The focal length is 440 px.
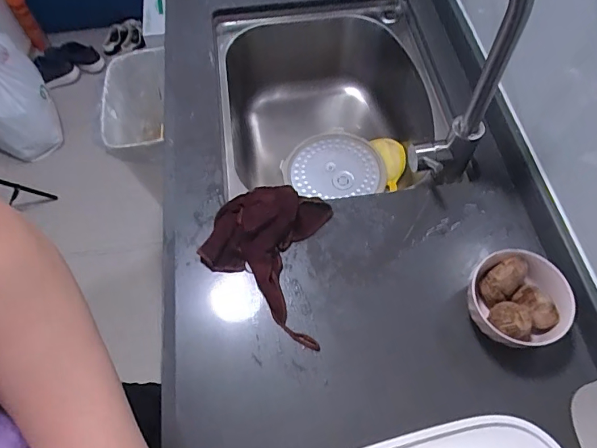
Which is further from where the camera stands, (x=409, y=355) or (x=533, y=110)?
(x=533, y=110)

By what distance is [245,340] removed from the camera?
0.548m

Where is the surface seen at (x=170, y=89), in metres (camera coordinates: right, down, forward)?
(-0.228, -0.239, 0.778)

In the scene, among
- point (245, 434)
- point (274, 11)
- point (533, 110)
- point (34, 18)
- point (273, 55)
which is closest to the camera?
point (245, 434)

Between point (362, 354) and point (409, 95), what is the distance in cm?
56.4

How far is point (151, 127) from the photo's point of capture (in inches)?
42.49

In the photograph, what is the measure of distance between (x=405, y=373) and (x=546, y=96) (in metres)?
0.422

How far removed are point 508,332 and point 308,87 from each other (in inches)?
27.76

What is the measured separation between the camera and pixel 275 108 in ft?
3.248

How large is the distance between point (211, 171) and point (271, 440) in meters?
0.382

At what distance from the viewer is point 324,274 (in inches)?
23.10

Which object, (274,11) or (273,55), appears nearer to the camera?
(274,11)

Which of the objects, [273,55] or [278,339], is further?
[273,55]

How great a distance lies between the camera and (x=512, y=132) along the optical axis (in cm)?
63.0

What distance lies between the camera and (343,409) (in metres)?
0.536

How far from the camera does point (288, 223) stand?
60.4 cm

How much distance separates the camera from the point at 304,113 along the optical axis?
1008 millimetres

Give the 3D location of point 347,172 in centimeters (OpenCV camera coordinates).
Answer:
(9.8, -10.2, 87.0)

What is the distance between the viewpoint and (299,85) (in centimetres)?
100.2

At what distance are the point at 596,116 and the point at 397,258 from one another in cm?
36.1

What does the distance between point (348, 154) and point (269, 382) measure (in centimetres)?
52.9

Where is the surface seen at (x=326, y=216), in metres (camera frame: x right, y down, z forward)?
(0.040, -0.010, 0.622)

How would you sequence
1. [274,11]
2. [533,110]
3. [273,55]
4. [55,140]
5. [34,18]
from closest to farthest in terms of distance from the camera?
1. [533,110]
2. [274,11]
3. [273,55]
4. [55,140]
5. [34,18]
